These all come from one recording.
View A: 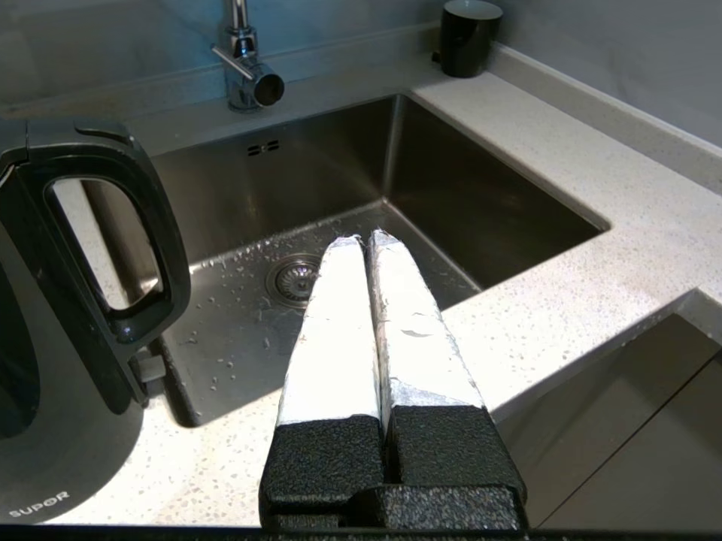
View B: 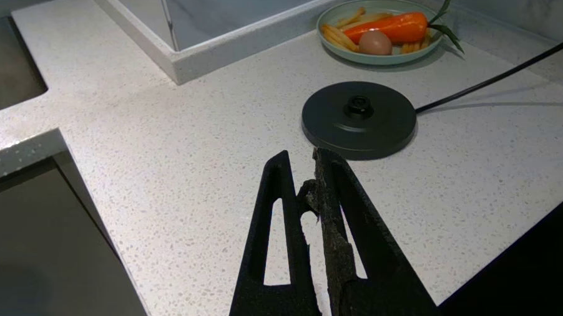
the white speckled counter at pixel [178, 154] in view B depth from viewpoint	49.1 centimeters
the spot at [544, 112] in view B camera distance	50.0 centimeters
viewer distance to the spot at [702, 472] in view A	56.4 centimeters
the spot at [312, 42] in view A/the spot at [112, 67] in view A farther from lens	the spot at [312, 42] in view A
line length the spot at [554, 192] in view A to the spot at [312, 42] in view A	40.9 centimeters
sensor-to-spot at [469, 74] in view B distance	56.8 centimeters
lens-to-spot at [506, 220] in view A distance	66.1 centimeters
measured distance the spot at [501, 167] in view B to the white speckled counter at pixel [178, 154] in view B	36.9 centimeters
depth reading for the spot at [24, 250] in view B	63.6 centimeters
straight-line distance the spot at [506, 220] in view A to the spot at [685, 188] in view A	20.4 centimeters
